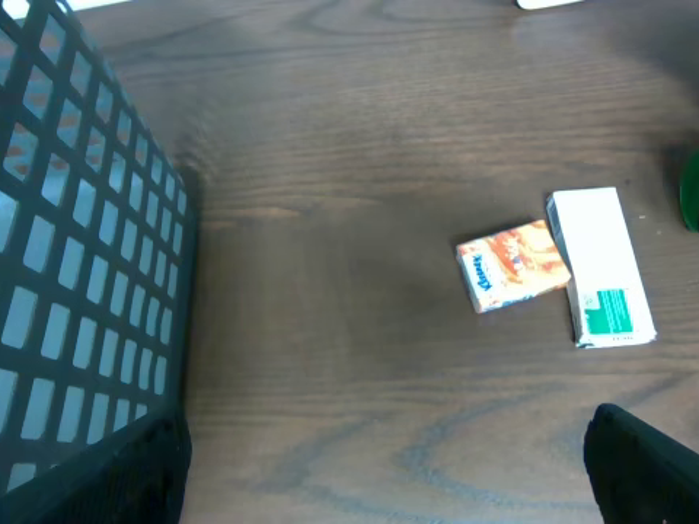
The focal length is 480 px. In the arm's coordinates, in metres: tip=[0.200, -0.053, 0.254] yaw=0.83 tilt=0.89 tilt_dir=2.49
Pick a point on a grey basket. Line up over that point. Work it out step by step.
Grey basket: pixel (57, 220)
Where the gripper would land: (422, 465)
Error right in the picture ≈ -0.176 m
Error up in the picture ≈ 0.107 m
Picture right, in the arm's axes = (cos(yaw), sin(yaw)) = (cos(0.83), sin(0.83)) = (0.675, 0.738)
Picture up, in the arm's axes = (-sin(yaw), cos(yaw)) = (-0.738, 0.675)
Move = error right * picture right + error up * picture up = -0.176 * (0.675, 0.738) + 0.107 * (-0.738, 0.675) = (-0.198, -0.058) m
Goal = tip + move = (0.200, -0.053) + (-0.198, -0.058) = (0.002, -0.111) m
Distance to move = sqrt((-0.198)^2 + (-0.058)^2) = 0.206 m
Lined up before the move (within 0.02 m)? 0.206 >= 0.02, so no
